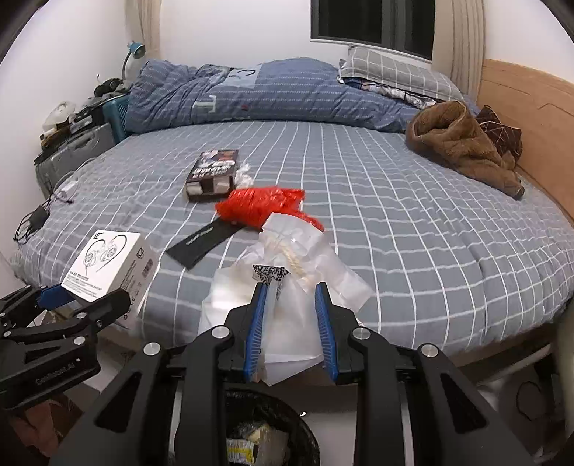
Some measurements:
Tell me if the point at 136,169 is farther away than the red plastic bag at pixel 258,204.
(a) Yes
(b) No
a
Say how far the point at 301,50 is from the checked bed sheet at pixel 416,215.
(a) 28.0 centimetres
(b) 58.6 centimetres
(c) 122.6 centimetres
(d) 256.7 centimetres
c
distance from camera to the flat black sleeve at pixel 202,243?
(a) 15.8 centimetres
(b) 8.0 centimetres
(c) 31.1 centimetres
c
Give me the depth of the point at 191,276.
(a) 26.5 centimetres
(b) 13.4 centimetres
a
